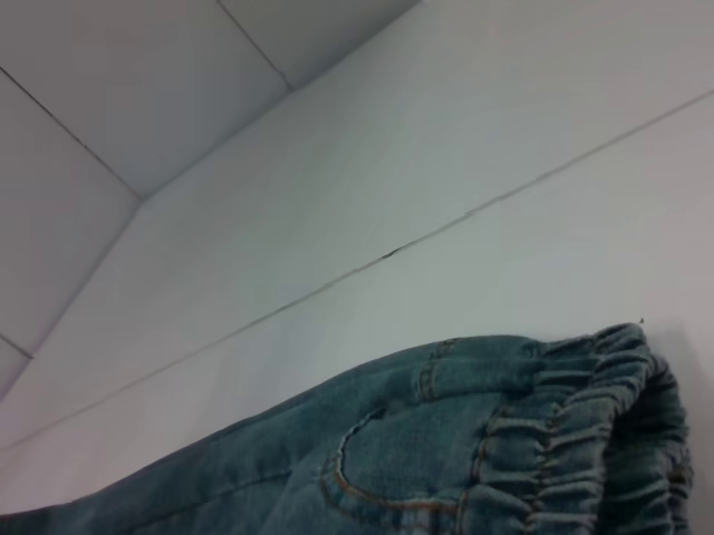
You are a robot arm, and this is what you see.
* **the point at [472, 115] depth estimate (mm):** 549
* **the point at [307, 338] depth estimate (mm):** 470
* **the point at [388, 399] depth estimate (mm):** 326
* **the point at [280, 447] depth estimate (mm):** 369
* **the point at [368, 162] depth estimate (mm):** 633
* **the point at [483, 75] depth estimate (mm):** 595
